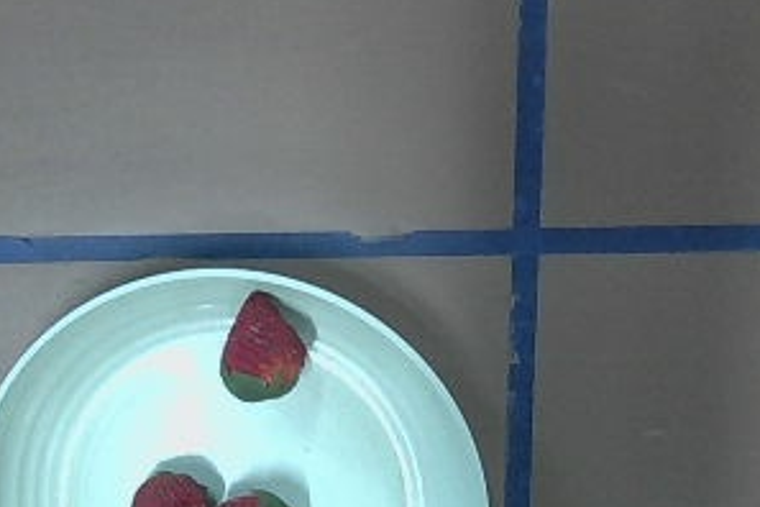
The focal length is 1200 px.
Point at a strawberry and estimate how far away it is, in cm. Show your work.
Position in the image: (262, 362)
Edge pixels: (244, 400), (281, 316)
Apparent size = √((281 − 244)² + (400 − 316)²) = 92 px
True size ≈ 3.3 cm
Distance from the camera = focal length × true size / apparent size = 1200 × 3.3 / 92 = 43.0 cm
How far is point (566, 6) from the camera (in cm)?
41.5
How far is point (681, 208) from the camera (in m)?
0.428
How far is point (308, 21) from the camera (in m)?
0.424
